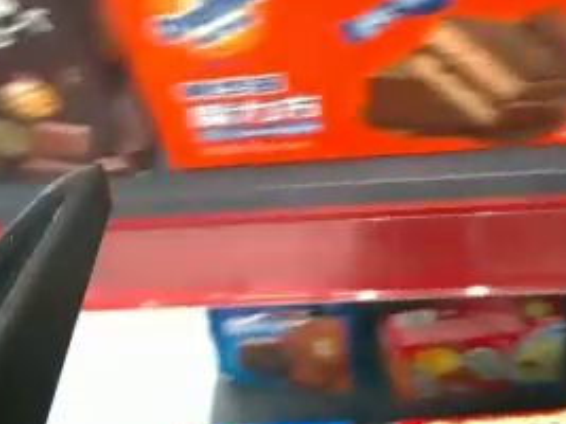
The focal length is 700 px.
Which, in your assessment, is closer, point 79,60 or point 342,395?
point 79,60

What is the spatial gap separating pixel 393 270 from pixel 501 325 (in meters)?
0.331

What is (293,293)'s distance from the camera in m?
0.288

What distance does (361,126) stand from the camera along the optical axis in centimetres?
27.0

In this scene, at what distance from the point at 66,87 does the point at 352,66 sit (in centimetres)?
10.8

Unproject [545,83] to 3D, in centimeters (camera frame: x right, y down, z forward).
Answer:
(9.6, -4.6, 24.9)

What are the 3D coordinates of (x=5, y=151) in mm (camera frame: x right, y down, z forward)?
(-114, -25, 294)

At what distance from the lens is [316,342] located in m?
0.622

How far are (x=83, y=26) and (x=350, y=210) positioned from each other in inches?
4.62

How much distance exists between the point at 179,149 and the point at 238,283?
60 millimetres

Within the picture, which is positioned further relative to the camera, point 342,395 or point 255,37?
point 342,395

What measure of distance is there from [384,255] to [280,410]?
0.414 metres

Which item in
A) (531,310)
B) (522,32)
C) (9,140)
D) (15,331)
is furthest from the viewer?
(531,310)

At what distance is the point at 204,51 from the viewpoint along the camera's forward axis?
0.828 feet

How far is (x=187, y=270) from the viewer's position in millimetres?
290

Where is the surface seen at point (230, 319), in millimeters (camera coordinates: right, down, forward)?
(-46, 97, 629)

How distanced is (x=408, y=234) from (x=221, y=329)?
39.8cm

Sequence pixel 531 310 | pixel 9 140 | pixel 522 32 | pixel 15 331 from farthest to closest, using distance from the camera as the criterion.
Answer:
pixel 531 310 > pixel 9 140 > pixel 522 32 > pixel 15 331

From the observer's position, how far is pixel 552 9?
0.750 ft

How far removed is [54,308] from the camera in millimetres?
107

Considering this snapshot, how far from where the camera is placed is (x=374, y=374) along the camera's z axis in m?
0.653

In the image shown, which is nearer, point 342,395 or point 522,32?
point 522,32

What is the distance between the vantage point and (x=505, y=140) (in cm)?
26.8
